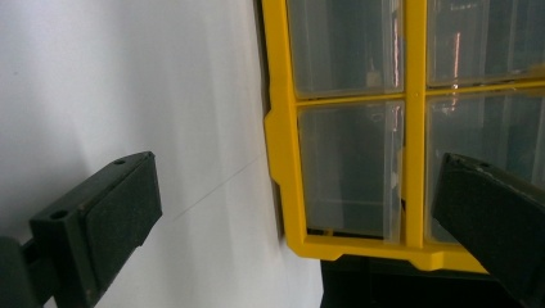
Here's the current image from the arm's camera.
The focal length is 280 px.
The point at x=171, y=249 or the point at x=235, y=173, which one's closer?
the point at x=171, y=249

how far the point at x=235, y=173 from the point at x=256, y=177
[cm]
~3.3 cm

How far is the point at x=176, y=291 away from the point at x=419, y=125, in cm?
~18.5 cm

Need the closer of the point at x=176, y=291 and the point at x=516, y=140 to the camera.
the point at x=176, y=291

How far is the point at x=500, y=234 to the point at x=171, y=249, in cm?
~12.0 cm

